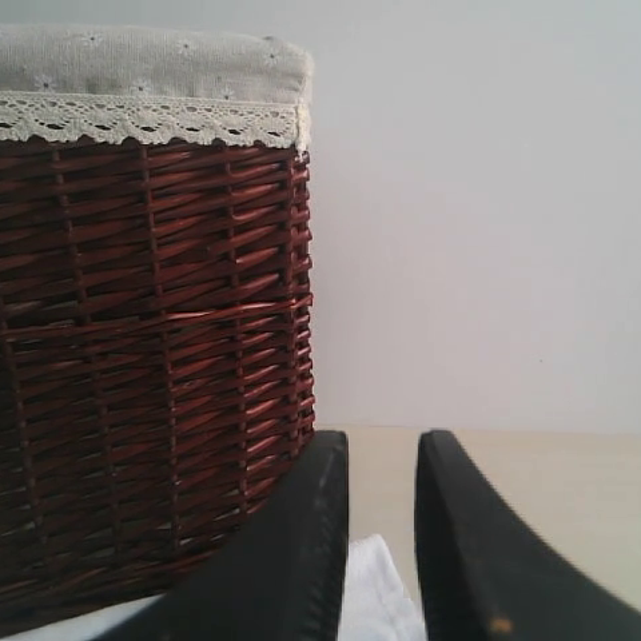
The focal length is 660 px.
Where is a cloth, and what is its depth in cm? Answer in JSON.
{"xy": [56, 83], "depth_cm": 30.1}
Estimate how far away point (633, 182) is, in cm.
56.6
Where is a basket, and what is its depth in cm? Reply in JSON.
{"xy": [134, 399], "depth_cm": 35.3}
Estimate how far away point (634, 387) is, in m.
0.63
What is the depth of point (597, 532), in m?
0.50
